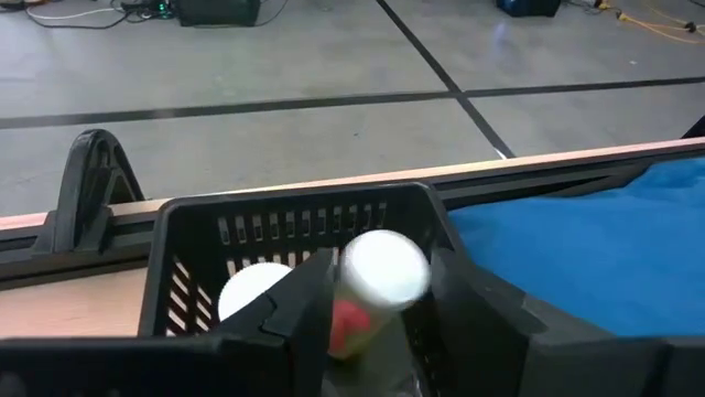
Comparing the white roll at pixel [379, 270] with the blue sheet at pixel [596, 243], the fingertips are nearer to the white roll.
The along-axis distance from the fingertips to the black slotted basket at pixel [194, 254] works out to 3cm.
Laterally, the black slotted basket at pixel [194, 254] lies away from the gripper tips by 7cm to the left.
